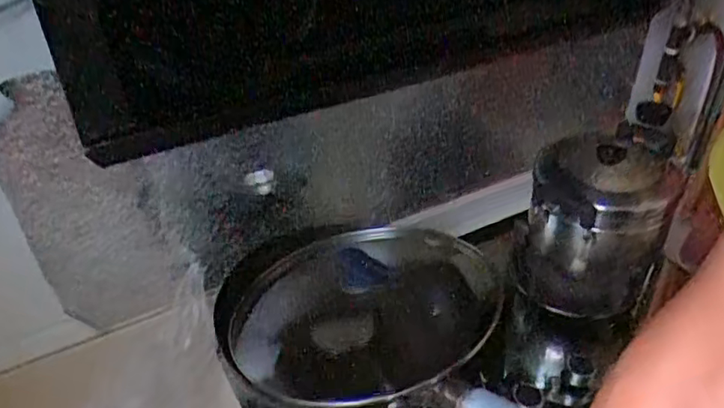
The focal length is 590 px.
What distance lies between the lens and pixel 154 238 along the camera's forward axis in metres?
0.885

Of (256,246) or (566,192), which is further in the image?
(256,246)

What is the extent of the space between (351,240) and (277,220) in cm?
16.6

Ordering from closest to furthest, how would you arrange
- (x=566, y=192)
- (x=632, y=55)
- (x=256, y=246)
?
(x=566, y=192), (x=256, y=246), (x=632, y=55)

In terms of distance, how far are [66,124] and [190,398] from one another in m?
0.392

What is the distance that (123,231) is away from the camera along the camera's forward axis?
2.803 ft

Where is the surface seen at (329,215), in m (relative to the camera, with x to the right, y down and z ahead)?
(-0.057, 0.020, 1.034)

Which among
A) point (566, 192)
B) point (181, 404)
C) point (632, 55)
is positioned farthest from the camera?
point (632, 55)

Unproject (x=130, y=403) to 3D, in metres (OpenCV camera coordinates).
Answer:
(-0.309, 0.267, 0.790)

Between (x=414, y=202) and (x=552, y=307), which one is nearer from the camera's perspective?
(x=552, y=307)

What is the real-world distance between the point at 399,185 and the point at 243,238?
278mm

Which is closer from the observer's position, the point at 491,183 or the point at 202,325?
the point at 202,325

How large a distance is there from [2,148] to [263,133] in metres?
0.312

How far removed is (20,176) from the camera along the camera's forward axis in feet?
2.420

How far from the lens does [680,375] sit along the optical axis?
1.235ft

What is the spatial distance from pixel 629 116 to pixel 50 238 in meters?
1.039

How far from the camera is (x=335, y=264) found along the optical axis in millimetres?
890

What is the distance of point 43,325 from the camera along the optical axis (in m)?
0.833

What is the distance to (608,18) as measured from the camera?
3.172ft

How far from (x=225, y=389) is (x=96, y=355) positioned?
0.636ft

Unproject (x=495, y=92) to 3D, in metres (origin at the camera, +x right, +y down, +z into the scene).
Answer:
(0.217, -0.181, 0.960)

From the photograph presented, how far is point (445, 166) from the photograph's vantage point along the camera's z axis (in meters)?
1.033

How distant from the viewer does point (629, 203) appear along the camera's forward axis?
2.681 feet
